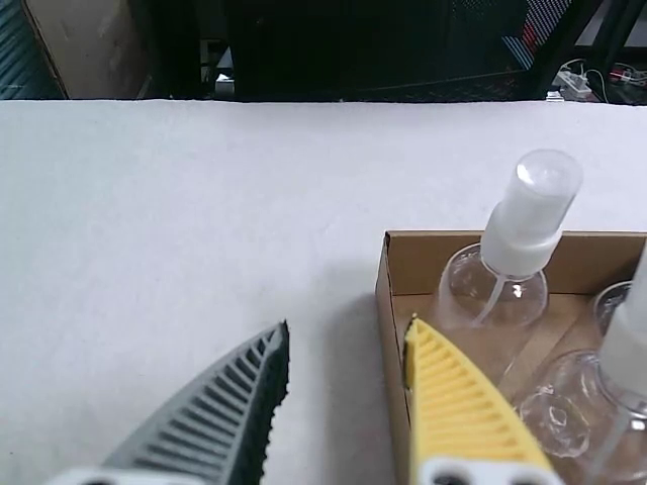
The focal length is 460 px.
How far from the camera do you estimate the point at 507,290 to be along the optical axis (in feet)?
0.56

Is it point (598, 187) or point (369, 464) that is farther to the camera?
point (598, 187)

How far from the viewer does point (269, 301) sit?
0.28m

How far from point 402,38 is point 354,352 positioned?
0.48 metres

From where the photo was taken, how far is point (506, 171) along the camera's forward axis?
380mm

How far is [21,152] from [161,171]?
0.13m

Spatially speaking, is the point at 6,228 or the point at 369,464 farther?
the point at 6,228

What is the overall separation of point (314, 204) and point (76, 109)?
0.873 feet

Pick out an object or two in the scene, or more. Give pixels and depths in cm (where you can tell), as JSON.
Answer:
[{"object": "box wall", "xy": [389, 293]}, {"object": "bottle", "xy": [516, 237], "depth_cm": 15.2}]

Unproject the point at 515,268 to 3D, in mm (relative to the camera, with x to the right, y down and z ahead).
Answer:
(67, 8, 161)

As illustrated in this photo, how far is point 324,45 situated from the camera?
60.4 centimetres

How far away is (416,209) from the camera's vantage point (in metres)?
0.35

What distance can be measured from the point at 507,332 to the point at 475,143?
262 millimetres

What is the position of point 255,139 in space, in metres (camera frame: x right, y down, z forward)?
(-0.062, -0.093, 0.406)

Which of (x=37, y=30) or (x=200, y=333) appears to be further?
(x=37, y=30)

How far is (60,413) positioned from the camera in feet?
0.77

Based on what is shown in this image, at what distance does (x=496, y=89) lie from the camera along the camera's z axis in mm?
677

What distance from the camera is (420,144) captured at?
15.92 inches
